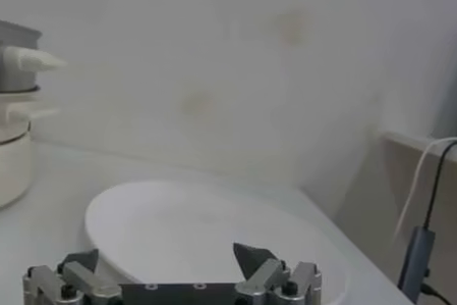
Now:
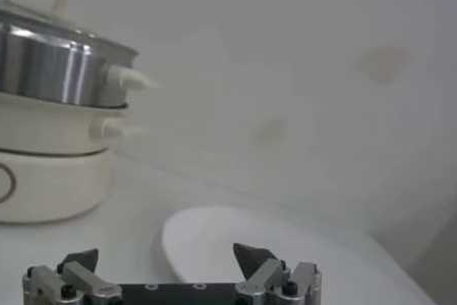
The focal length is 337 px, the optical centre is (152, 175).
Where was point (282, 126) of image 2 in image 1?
[207, 99]
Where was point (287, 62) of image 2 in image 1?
[204, 35]
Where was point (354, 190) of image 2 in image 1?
[279, 153]
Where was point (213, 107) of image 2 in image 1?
[139, 86]
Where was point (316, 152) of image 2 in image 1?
[241, 121]
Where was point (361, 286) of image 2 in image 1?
[284, 240]
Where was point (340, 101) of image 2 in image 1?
[257, 70]
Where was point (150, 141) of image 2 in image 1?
[80, 127]
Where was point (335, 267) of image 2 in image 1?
[261, 226]
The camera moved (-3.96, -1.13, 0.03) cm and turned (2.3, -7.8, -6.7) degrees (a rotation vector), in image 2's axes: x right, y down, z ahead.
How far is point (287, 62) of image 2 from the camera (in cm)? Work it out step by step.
Match in image 1: (204, 35)
Lens distortion: small
Without the rotation = (204, 35) rotated by (-2.3, 7.8, 6.7) degrees = (267, 56)
Shift in x = 267 - 287 = -20 px
Pixels from centre = 267 - 152 = 115 px
Depth = (focal length × move right - pixels from centre × move ahead) / shift = (337 × (-3.96) - 115 × 0.03) / (-20) = (-1334.52 - 3.45) / (-20) = -1337.97 / (-20) = 66.9 cm
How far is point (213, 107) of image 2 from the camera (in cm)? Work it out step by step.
Match in image 1: (139, 86)
Lens distortion: small
Without the rotation = (139, 86) rotated by (-2.3, 7.8, 6.7) degrees = (194, 102)
Shift in x = 194 - 213 = -19 px
Pixels from centre = 194 - 152 = 42 px
Depth = (focal length × move right - pixels from centre × move ahead) / shift = (337 × (-3.96) - 42 × 0.03) / (-19) = (-1334.52 - 1.26) / (-19) = -1335.78 / (-19) = 70.3 cm
